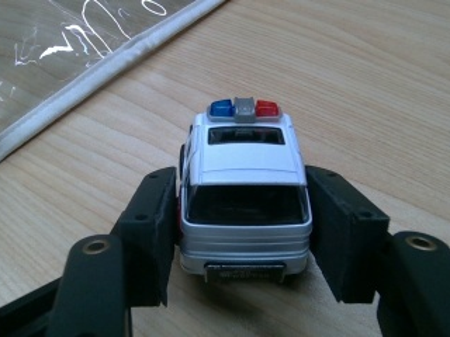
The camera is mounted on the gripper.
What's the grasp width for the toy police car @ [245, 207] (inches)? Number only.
1.3
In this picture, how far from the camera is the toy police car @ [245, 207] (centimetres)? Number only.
7.9
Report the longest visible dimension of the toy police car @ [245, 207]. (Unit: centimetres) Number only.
5.1
